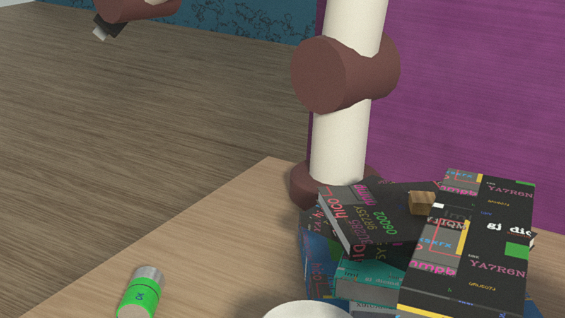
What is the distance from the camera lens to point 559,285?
0.732m

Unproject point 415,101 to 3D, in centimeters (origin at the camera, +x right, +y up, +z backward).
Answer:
(20.3, 8.8, -103.9)

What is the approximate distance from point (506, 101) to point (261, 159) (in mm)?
1854

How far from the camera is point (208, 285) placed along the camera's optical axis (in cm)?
70.0

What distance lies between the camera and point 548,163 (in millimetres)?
971

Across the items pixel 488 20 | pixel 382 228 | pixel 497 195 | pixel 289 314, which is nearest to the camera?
pixel 497 195

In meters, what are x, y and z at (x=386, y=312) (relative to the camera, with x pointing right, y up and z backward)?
(0.091, -0.134, -0.594)

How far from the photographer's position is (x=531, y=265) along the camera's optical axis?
0.767 meters

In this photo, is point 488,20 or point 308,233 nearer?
point 308,233

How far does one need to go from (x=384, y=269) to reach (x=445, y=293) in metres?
0.283

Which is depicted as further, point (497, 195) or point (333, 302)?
point (333, 302)

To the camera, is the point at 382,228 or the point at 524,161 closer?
the point at 382,228

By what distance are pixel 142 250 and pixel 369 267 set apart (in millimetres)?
272

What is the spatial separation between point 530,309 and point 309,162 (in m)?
0.367

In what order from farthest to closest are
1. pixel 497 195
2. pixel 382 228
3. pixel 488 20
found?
pixel 488 20, pixel 382 228, pixel 497 195

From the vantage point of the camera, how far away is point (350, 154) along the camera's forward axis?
83.6 cm

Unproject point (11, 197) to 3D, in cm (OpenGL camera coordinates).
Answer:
(-94.7, -13.5, -236.7)

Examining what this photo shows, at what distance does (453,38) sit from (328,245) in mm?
418

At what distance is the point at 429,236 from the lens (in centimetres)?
38.9

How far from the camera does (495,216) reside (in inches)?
16.38

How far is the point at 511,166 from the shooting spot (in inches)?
39.33

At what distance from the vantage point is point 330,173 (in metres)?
0.848

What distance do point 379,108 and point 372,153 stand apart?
0.256ft
